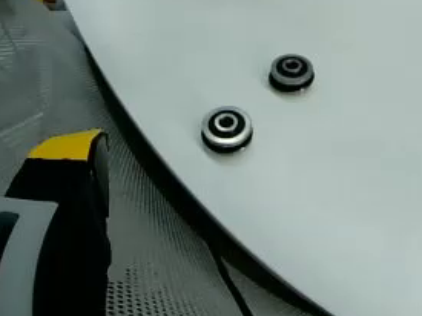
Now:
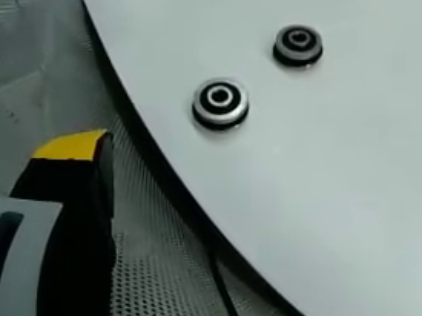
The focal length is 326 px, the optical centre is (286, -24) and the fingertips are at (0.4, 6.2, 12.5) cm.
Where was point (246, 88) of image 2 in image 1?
[249, 114]
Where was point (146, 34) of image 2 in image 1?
[149, 71]
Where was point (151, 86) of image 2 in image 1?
[160, 117]
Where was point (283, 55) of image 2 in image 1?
[278, 82]
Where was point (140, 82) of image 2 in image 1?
[148, 115]
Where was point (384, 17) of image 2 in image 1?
[369, 40]
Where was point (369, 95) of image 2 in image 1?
[361, 114]
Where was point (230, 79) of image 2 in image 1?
[234, 106]
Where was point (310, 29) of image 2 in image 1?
[301, 57]
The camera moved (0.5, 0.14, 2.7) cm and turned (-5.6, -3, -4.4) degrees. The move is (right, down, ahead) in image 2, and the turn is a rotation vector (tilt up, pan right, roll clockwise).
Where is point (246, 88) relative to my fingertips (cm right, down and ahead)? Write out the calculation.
Same point in image 1: (249, 114)
Lens distortion: too large to triangulate
Depth ≈ 26.1 cm
Right of the camera ≈ -3.3 cm
Down from the camera ≈ 9.4 cm
Offset = (right, down, depth) - fingertips = (-3.3, 9.4, 26.1) - (0.4, 6.2, 12.5) = (-3.7, 3.2, 13.6) cm
Between the fingers? no
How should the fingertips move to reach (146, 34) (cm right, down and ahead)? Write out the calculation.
Same point in image 1: (149, 71)
Lens distortion: too large to triangulate
Depth ≈ 30.3 cm
Right of the camera ≈ -14.0 cm
Down from the camera ≈ 5.8 cm
Offset = (right, down, depth) - fingertips = (-14.0, 5.8, 30.3) - (0.4, 6.2, 12.5) = (-14.4, -0.4, 17.8) cm
Between the fingers? no
